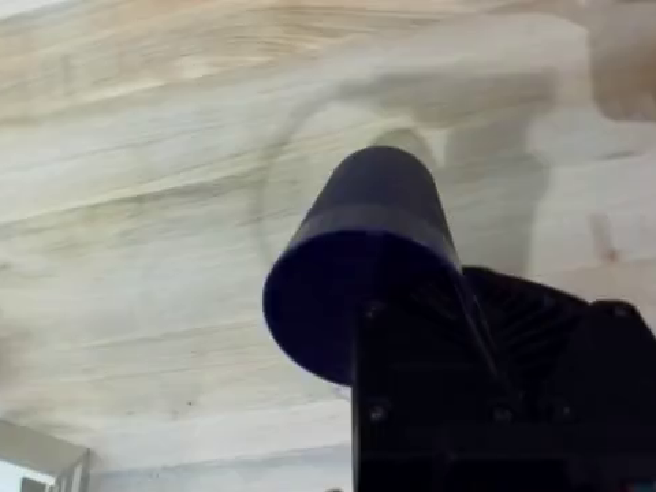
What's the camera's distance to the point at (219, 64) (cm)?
The depth is 44.5 centimeters.
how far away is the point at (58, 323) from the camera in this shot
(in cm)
Maybe 51.1 centimeters.
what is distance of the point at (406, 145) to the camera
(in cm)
I'd estimate 43.0 centimeters.
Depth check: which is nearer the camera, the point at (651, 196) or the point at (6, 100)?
The point at (651, 196) is closest.
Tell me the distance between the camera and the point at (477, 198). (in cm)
Roughly 42.7 centimeters.
